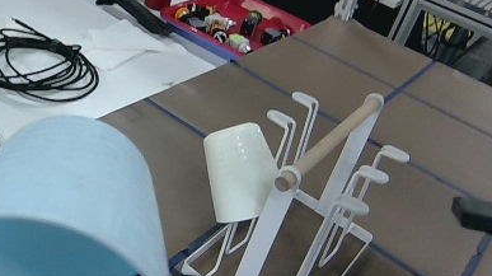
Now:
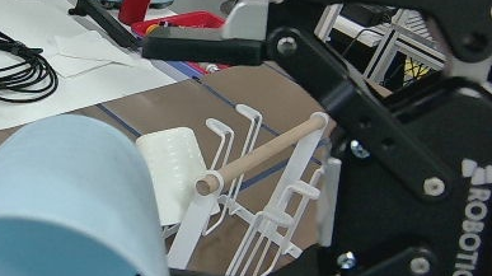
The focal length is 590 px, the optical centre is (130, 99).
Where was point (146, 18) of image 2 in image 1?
[173, 1]
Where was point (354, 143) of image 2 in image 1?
moved
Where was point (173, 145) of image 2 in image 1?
[242, 142]
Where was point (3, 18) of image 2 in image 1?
[35, 15]
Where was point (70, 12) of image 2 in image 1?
[98, 2]
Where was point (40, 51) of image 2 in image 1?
[78, 48]
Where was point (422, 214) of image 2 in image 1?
moved
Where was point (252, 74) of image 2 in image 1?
[288, 52]
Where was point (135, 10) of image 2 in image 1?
out of view
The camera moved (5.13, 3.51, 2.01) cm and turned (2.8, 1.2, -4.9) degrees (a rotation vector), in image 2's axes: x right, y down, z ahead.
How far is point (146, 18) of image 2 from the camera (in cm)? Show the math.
Match in image 1: (173, 1)
Lens distortion: small
Corrected for the turn = (173, 1) rotated by (-2.8, -1.2, 4.9) degrees = (167, 34)
Parallax in x = 167 - 146 = 21 px
Pixels from centre = 167 - 130 = 37 px
Depth = (focal length * move right - pixels from centre * move ahead) / parallax = (590 * 5.13 - 37 * 2.01) / 21 = (3026.7 - 74.37) / 21 = 2952.33 / 21 = 140.6 cm
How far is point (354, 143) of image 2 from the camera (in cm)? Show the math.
Match in image 1: it moved, so can't triangulate
Depth: about 16.9 cm
